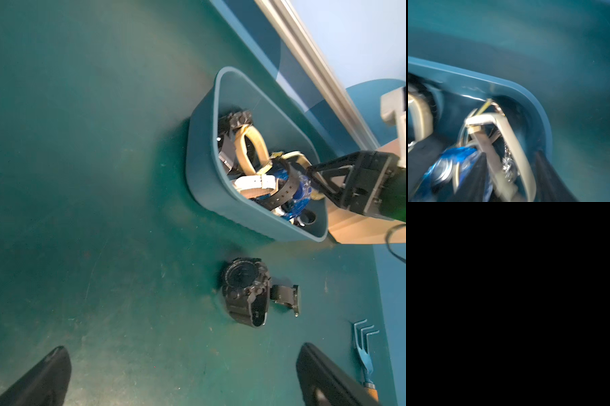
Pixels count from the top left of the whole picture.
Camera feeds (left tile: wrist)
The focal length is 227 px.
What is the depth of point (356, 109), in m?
0.494
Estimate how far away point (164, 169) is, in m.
0.252
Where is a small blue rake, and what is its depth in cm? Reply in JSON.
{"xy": [364, 344], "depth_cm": 47.6}
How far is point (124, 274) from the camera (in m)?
0.202
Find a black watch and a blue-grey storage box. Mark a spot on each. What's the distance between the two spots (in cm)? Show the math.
Black watch: at (244, 295), depth ≈ 23.7 cm
Blue-grey storage box: at (201, 168), depth ≈ 24.0 cm
Gap in the image plane ≈ 13.2 cm
Depth gap = 24.0 − 23.7 = 0.3 cm
Straight-line distance = √(gap in the image plane² + depth gap²) = √(13.2² + 0.3²) = 13.2 cm
